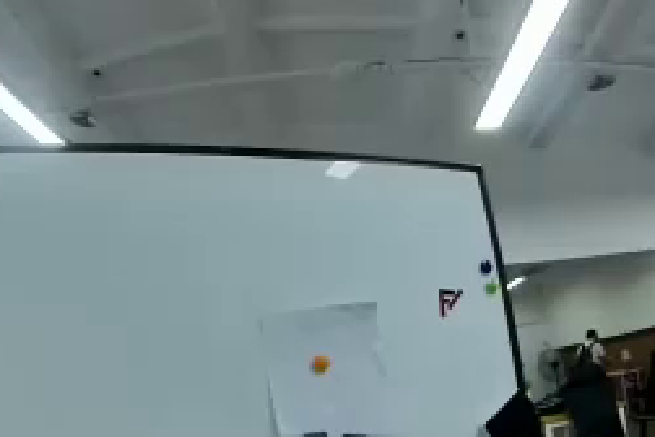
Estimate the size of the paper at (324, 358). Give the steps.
Real size ≈ 23.3 cm
Edges: (317, 307), (335, 433)
Apparent size = √((335 - 317)² + (433 - 307)²) = 127 px
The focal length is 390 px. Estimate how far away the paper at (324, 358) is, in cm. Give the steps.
Depth = focal length · real size / apparent size = 390 · 23.3 / 127 = 71.6 cm
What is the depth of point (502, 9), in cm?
271.6
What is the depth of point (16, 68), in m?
2.678
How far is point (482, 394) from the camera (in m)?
0.747
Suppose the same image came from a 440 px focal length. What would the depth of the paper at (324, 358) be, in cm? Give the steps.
Depth = focal length · real size / apparent size = 440 · 23.3 / 127 = 80.7 cm
